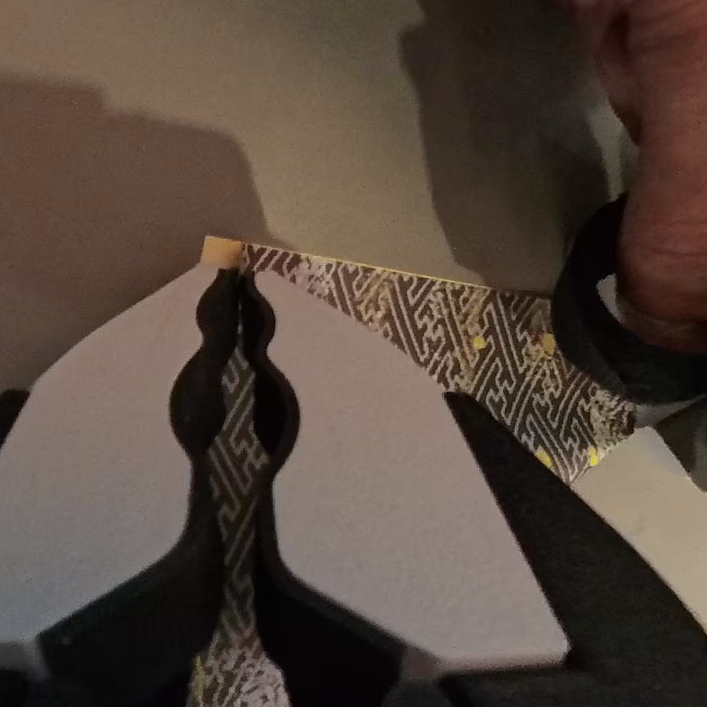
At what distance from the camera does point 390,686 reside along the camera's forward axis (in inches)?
2.68

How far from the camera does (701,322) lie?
13.1cm

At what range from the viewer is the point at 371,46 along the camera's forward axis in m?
0.14

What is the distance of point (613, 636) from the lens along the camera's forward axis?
7.1 centimetres

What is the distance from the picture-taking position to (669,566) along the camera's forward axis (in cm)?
23.8

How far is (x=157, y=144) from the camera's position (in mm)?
127

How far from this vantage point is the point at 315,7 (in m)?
0.13

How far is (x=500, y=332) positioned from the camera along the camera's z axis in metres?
0.17
